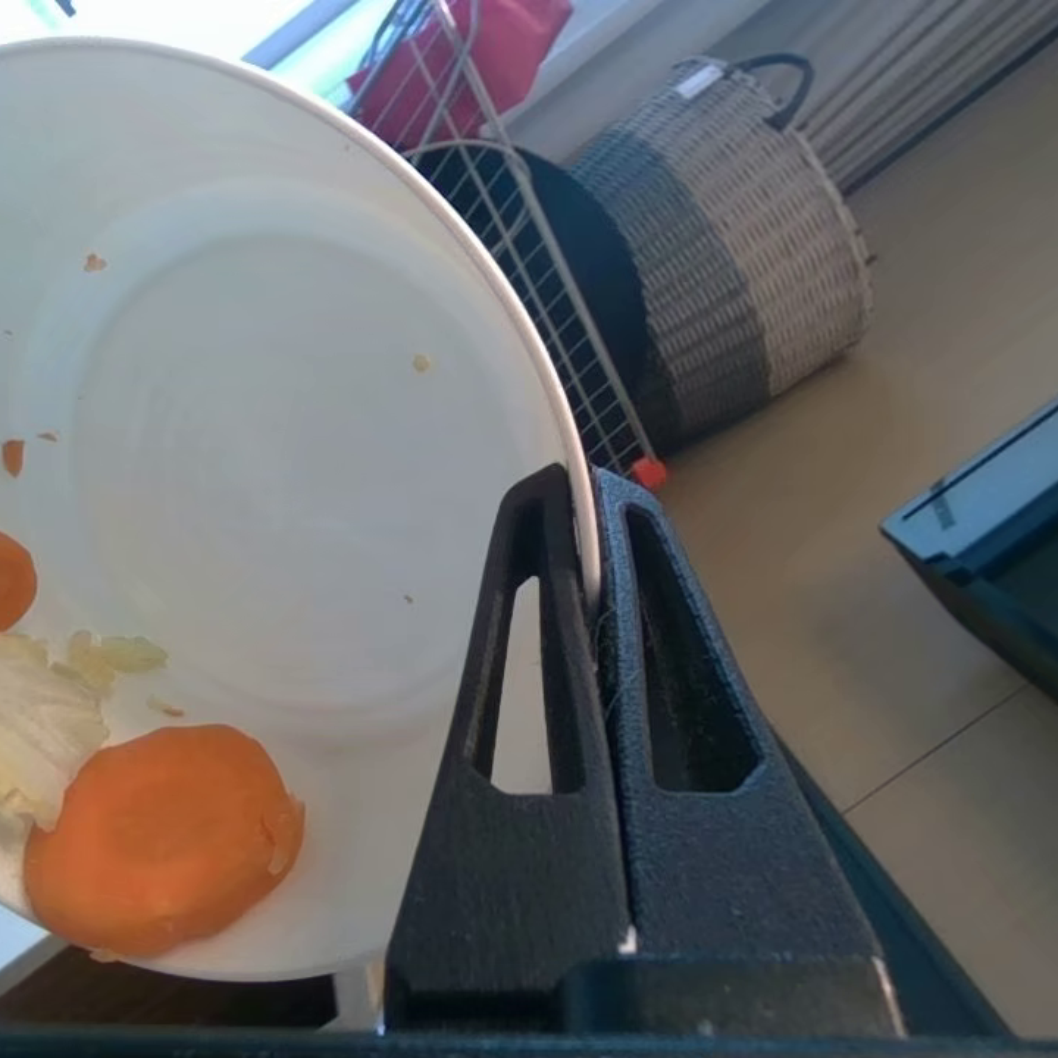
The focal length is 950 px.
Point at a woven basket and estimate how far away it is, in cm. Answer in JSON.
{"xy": [735, 222], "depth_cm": 101.5}
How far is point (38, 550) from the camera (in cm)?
16.0
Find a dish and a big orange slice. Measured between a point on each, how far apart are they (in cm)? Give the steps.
Dish: pixel (180, 366), depth ≈ 15.2 cm
Big orange slice: pixel (163, 839), depth ≈ 14.3 cm
Offset across the image ≈ 7.4 cm
Depth offset = 15.2 − 14.3 = 0.9 cm
Straight-line distance = √(offset across the image² + depth offset²) = √(7.4² + 0.9²) = 7.5 cm
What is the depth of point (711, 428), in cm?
115.2
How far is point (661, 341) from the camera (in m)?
1.05
